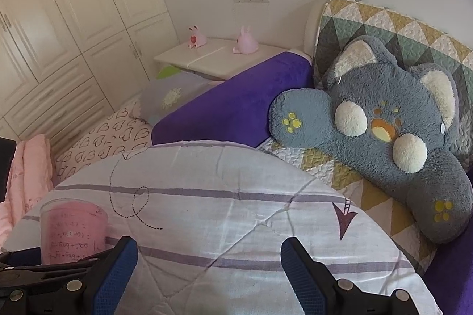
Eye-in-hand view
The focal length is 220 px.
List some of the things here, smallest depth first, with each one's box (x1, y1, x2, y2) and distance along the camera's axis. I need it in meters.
1. pink cup: [40, 199, 108, 265]; 0.155 m
2. pink rabbit figurine: [233, 26, 259, 54]; 0.940 m
3. gray pillow: [139, 71, 213, 126]; 1.003 m
4. white nightstand: [154, 38, 286, 80]; 1.046 m
5. pink rabbit figurine: [188, 25, 207, 49]; 1.230 m

